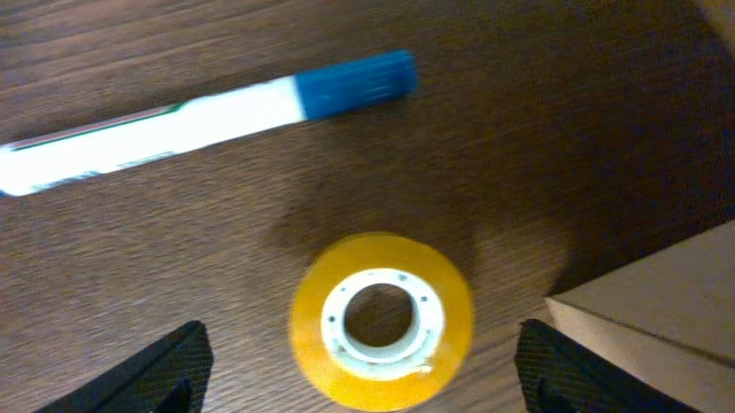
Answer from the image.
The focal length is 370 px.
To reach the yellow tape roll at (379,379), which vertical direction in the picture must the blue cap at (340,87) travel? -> Down
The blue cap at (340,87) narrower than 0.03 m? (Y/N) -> Y
